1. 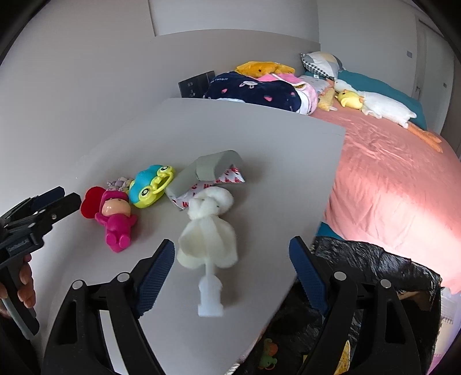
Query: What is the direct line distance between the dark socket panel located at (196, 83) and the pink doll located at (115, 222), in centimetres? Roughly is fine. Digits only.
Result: 56
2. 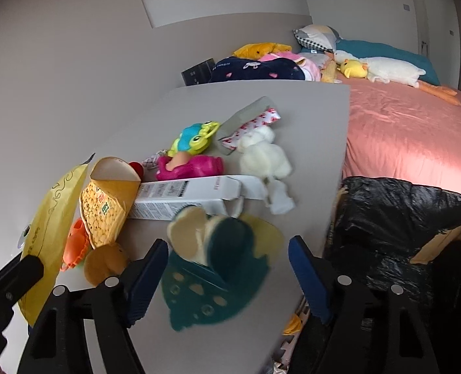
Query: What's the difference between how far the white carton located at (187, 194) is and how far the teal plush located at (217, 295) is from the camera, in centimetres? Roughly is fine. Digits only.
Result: 4
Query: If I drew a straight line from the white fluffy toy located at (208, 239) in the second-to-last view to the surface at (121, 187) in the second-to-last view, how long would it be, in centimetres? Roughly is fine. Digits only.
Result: 15
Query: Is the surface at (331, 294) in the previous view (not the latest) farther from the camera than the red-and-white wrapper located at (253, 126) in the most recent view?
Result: no
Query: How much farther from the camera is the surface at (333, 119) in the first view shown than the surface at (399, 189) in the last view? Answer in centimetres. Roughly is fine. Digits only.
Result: 59
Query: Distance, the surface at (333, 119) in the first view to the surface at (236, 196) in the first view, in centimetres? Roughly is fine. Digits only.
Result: 97
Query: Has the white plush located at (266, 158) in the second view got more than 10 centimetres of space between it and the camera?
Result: yes
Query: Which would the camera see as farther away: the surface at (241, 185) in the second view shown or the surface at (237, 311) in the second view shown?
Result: surface at (241, 185) in the second view shown
